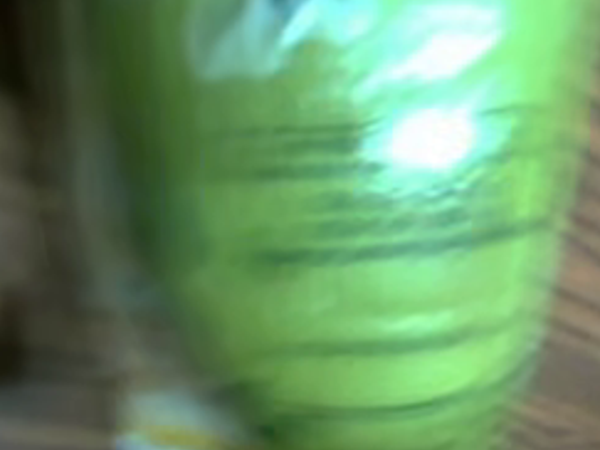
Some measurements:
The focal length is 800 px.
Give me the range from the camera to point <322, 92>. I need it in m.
0.065 meters
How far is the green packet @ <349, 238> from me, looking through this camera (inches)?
2.7 inches
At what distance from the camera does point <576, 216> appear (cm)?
17.4 centimeters
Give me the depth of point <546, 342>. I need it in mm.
180 millimeters
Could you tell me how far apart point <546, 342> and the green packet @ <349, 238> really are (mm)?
125 millimeters
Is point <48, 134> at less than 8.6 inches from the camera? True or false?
true
